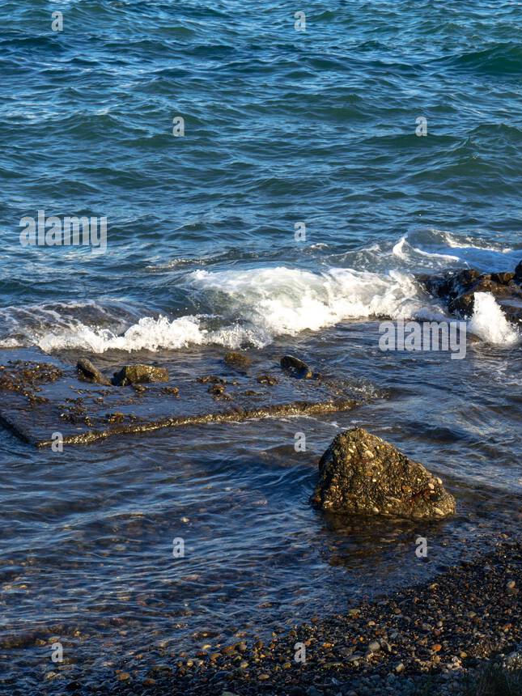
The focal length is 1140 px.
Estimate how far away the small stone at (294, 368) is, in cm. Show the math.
Endpoints: (280, 359), (313, 376)
Real size: about 33.3 cm
Size in pixels = sqrt((313 - 280)^2 + (376 - 359)^2) = 37 px
Distance from the camera = focal length * real size / size in pixels = 1140 * 33.3 / 37 = 1026.0 cm
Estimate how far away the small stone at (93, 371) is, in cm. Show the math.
Endpoints: (78, 358), (108, 385)
Real size: about 33.8 cm
Size in pixels = sqrt((108 - 78)^2 + (385 - 358)^2) = 40 px
Distance from the camera = focal length * real size / size in pixels = 1140 * 33.8 / 40 = 963.3 cm
